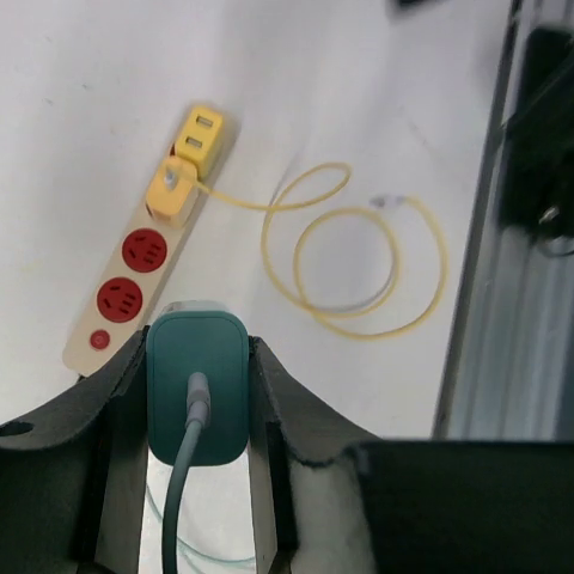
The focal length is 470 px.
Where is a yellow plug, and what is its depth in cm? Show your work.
Pixel: (199, 140)
Opposite edges: (190, 161), (214, 112)
Size in pixels = sqrt((214 - 190)^2 + (161 - 112)^2) = 55 px
Actual size: about 4.2 cm
Distance from the camera = focal length * actual size / size in pixels = 470 * 4.2 / 55 = 35.9 cm
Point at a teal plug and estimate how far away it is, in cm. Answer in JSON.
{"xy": [196, 337], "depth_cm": 12.7}
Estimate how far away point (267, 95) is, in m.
0.434
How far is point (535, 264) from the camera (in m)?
0.417
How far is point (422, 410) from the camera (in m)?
0.401
